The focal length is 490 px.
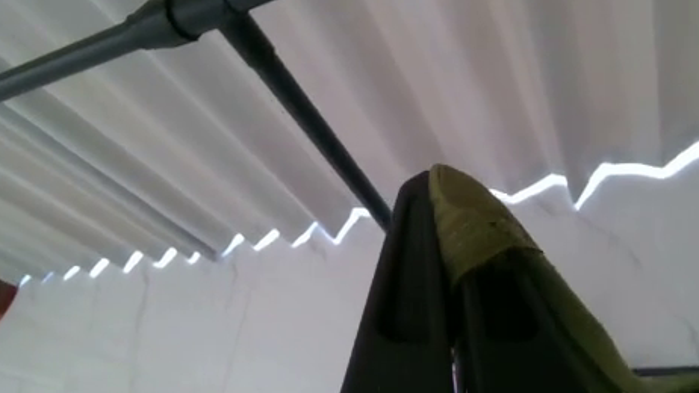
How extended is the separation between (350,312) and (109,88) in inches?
35.63

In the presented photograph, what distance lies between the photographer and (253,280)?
1.807m

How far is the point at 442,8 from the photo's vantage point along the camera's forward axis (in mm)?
1004

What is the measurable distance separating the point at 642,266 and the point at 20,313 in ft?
8.506

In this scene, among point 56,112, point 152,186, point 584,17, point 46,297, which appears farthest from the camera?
point 46,297

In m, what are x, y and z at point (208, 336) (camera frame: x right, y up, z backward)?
(-0.490, -0.488, -1.755)

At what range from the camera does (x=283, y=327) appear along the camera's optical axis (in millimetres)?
1619

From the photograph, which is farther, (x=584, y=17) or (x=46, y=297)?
(x=46, y=297)

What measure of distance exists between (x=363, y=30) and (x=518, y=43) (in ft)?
1.106

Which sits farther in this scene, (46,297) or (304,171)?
(46,297)

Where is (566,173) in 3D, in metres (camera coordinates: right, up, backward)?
(0.603, 0.066, -1.324)

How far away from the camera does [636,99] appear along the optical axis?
112.3 centimetres

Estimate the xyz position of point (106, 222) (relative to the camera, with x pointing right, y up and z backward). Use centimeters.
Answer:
(-90.0, -9.9, -191.1)

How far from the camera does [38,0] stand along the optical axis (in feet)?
3.667

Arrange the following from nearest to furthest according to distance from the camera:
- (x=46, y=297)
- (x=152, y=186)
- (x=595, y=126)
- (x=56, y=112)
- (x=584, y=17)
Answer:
(x=584, y=17)
(x=595, y=126)
(x=56, y=112)
(x=152, y=186)
(x=46, y=297)

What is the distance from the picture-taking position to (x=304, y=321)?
1595 millimetres

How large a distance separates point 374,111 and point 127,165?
0.833 m

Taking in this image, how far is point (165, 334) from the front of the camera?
1859 mm

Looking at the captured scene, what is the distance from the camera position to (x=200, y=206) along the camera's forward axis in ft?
5.704

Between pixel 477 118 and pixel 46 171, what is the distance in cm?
138.7

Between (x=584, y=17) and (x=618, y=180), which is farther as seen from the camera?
(x=618, y=180)

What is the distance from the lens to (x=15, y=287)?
100.16 inches

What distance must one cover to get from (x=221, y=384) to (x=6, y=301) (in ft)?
5.032
